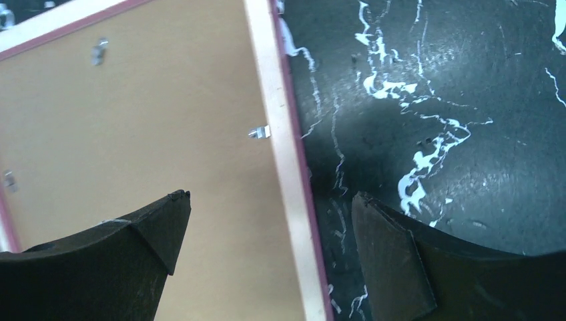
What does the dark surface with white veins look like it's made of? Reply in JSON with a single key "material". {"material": "marble or marble-look stone"}
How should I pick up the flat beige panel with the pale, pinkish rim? grip it by its raised rim
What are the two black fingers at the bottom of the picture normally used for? gripping and picking up objects
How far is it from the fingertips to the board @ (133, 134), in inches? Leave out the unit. 6.1
